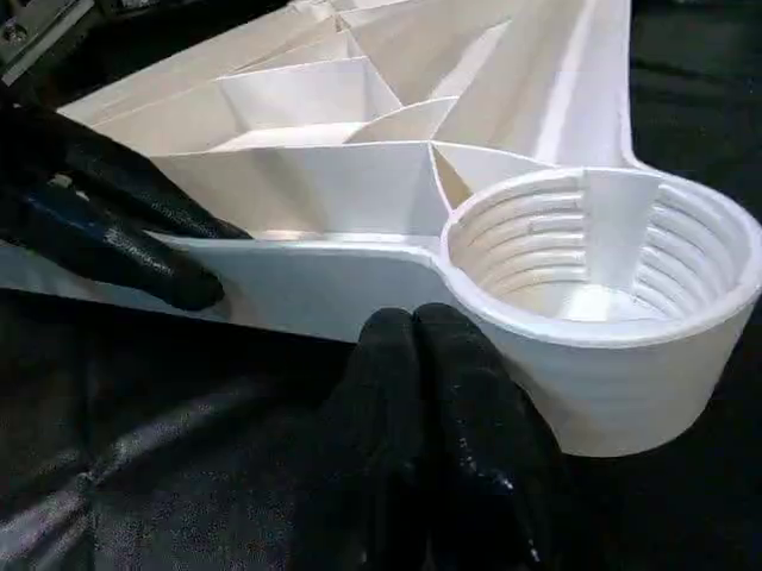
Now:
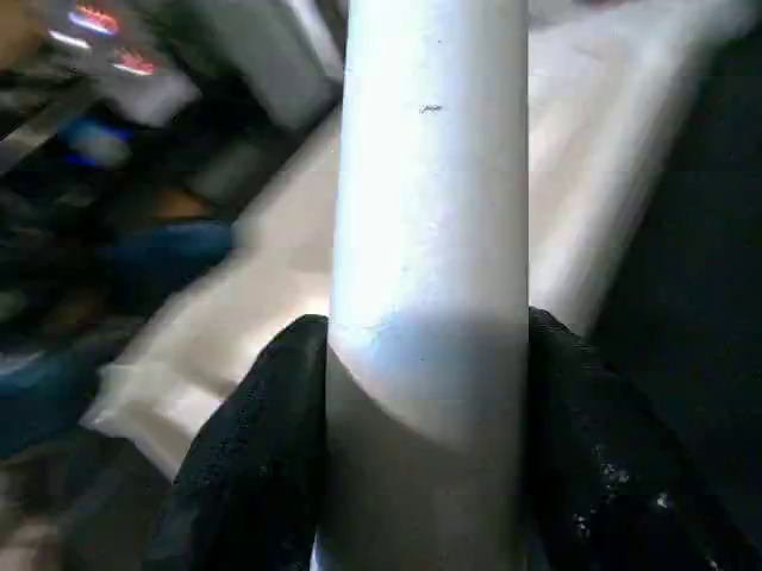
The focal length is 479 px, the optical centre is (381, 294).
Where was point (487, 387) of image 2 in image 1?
moved
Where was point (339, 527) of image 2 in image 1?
moved
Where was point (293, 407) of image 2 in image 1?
on the gripper
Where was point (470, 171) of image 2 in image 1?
moved
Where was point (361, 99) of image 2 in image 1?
moved
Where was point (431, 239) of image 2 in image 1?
moved
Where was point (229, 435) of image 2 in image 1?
on the gripper
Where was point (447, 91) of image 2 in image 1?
out of view
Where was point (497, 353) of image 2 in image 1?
moved
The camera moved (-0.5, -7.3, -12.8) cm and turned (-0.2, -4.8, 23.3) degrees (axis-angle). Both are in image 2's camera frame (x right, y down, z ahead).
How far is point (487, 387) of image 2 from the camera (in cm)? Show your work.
In image 1: it moved, so can't triangulate
Depth ≈ 8.3 cm
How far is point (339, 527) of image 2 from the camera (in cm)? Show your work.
In image 1: it moved, so can't triangulate
Depth ≈ 8.2 cm
